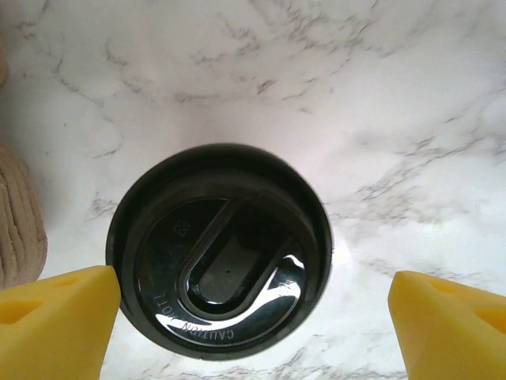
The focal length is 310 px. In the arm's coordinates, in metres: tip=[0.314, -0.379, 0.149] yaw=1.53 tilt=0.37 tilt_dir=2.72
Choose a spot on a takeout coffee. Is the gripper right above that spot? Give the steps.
Takeout coffee: pixel (221, 253)
Spot straight below the gripper: (249, 266)
Offset right in the image ≈ -0.010 m
Offset up in the image ≈ 0.005 m
Image right, in the arm's axes = (cos(yaw), sin(yaw)) = (cos(1.53), sin(1.53)) = (0.041, 0.999)
Image up, in the arm's axes = (-sin(yaw), cos(yaw)) = (-0.999, 0.041)
Move = offset right · image right + offset up · image up = -0.010 · (0.041, 0.999) + 0.005 · (-0.999, 0.041) = (-0.005, -0.010) m
Goal = tip + move = (0.314, -0.379) + (-0.005, -0.010) = (0.309, -0.389) m
Distance to move = √((-0.005)² + (-0.010)²) = 0.011 m
Lined up (within 0.02 m)? 0.011 < 0.02, so yes
